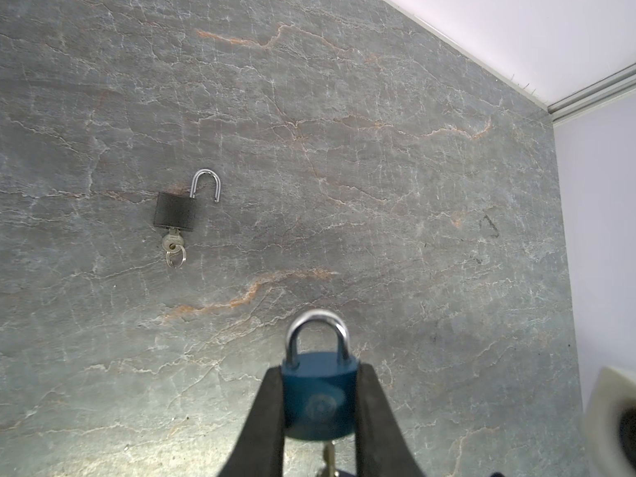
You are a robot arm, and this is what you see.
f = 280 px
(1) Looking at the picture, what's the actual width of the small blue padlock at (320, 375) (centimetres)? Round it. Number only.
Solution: 2
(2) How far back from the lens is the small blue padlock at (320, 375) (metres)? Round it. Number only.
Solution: 0.08
